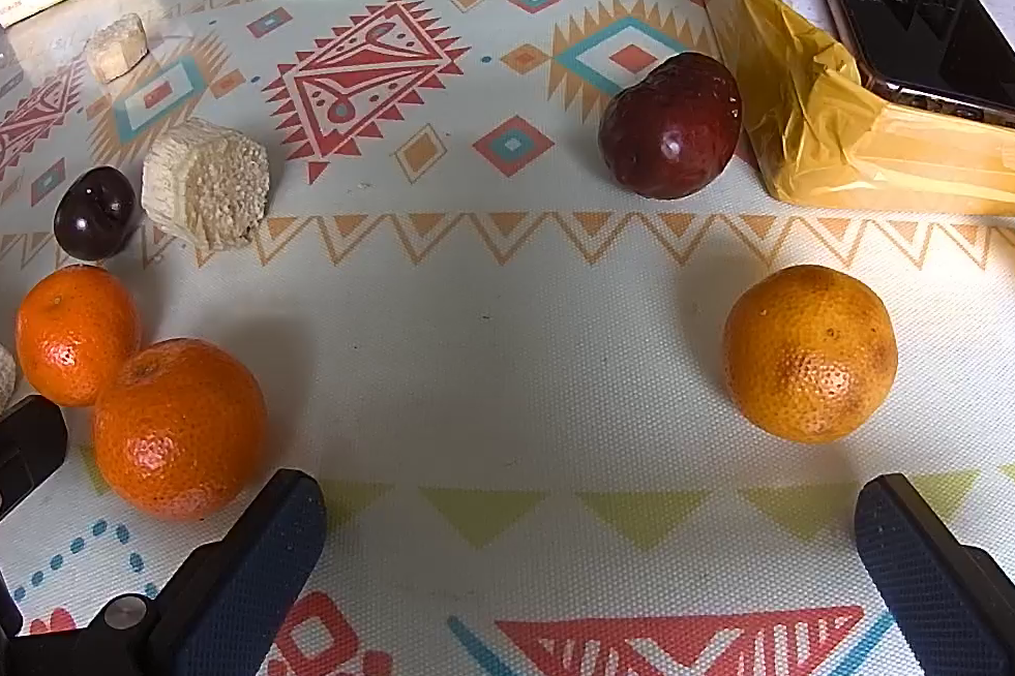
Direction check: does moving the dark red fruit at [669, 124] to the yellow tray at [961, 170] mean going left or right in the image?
right
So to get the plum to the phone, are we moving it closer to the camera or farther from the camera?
farther
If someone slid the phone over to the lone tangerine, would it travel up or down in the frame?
down
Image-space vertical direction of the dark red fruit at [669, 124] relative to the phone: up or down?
down
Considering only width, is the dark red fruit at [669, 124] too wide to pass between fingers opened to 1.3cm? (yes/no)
yes
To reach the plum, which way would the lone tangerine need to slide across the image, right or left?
left
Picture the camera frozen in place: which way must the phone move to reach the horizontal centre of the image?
left
